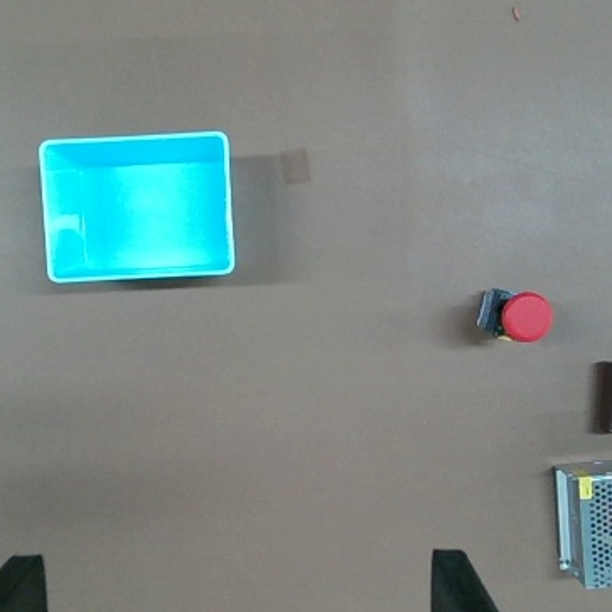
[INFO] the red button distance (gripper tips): 39.3 cm
